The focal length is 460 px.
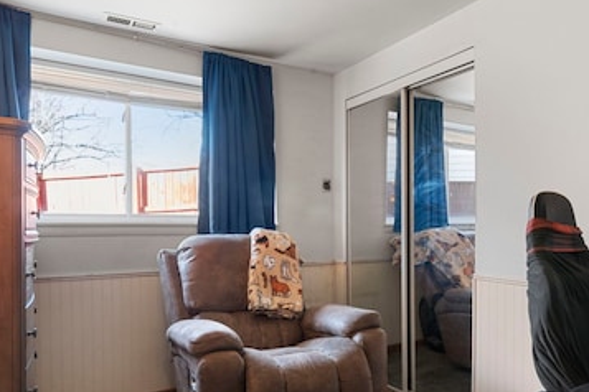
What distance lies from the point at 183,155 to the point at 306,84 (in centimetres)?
107

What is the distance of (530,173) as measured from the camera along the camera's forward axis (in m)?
2.13

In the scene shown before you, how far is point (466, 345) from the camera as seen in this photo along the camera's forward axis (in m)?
2.59

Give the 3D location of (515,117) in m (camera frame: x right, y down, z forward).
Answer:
(1.11, -0.39, 2.22)

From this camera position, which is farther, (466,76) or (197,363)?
(466,76)

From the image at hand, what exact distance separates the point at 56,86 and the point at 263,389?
2216 mm

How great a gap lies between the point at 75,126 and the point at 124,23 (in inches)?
27.0

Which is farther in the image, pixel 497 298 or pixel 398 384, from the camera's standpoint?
pixel 398 384

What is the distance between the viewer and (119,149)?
316cm

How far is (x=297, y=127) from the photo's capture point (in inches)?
141

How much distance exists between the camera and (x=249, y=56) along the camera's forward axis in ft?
11.3

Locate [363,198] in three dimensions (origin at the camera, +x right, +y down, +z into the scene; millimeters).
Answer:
(541, 27, 3473)

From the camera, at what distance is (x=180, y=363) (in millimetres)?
2214

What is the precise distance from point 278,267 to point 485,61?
5.36 feet

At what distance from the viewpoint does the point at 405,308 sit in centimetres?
296

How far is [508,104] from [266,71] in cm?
178

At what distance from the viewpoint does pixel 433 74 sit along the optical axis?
2.77 metres

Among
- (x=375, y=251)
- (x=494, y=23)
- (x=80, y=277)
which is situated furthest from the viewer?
(x=375, y=251)

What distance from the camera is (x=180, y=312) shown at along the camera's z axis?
2581 millimetres

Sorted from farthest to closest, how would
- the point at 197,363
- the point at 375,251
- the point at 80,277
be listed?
the point at 375,251, the point at 80,277, the point at 197,363

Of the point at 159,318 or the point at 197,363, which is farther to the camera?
the point at 159,318

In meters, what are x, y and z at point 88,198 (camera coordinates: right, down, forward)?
(-1.23, 0.03, 3.04)

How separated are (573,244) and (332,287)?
239 centimetres
